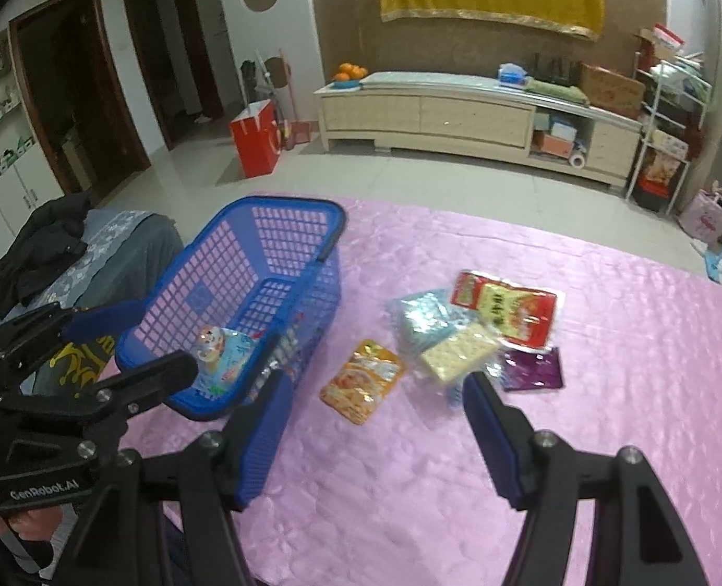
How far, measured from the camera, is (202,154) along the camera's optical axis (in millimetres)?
2066

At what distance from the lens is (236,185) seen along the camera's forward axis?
1.57 metres

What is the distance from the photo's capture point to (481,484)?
9.36 inches

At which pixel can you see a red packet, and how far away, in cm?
(506, 306), 32.9 cm

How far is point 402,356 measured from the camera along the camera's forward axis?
1.111 ft

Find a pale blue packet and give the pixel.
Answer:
(422, 316)

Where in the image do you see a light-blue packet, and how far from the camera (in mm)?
(224, 361), 321 mm

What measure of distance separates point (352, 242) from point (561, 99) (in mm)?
1317

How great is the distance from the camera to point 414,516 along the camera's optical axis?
0.23 m

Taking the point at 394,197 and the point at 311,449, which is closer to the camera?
the point at 311,449

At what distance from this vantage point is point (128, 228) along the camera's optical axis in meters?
0.66

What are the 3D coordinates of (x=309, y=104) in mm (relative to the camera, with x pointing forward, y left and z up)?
(1795, 347, 1220)

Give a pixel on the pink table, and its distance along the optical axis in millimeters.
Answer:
(636, 355), 282 millimeters

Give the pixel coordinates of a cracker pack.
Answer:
(458, 355)

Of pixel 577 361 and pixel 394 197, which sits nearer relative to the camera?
pixel 577 361

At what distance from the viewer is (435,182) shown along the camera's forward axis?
1334 millimetres

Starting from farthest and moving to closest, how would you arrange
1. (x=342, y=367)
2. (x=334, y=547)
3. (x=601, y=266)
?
(x=601, y=266) > (x=342, y=367) > (x=334, y=547)

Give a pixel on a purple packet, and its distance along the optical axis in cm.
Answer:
[534,371], 29.6 cm

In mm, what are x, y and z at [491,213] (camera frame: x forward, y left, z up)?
(1154, -511, 314)

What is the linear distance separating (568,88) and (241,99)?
9.811ft

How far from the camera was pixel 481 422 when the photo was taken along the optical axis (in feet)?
0.30

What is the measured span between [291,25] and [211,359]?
1.99m

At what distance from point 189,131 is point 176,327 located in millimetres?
3386
